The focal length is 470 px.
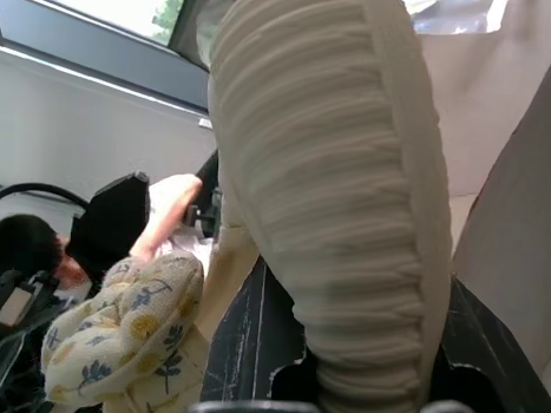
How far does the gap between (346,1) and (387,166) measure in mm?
23

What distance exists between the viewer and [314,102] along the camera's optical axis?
6.0cm

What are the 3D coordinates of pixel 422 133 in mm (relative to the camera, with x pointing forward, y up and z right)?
(59, 9, 19)

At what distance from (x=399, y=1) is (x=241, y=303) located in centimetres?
4.8

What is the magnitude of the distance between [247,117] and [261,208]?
1.3 cm

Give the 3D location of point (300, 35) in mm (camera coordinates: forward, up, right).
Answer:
(63, 22, 3)

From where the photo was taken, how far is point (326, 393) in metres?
0.061

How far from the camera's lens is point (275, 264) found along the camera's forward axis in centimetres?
6.5

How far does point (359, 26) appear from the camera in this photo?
62 mm

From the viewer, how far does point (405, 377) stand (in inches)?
2.27

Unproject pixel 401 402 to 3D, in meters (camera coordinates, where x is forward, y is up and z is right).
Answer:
(0.059, -0.026, 0.016)

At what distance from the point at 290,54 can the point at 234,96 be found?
0.035ft

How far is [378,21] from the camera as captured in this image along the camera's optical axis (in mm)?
62

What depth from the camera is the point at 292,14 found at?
0.064m

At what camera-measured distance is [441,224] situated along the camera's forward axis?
59 mm

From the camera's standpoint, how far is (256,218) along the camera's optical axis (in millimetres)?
67

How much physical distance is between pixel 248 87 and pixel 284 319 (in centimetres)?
3.3
